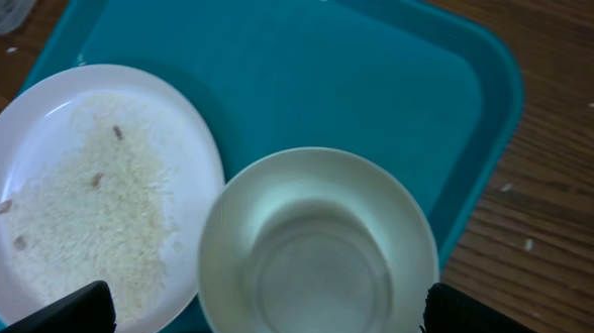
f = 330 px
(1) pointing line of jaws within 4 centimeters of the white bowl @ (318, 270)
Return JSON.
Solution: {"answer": false}
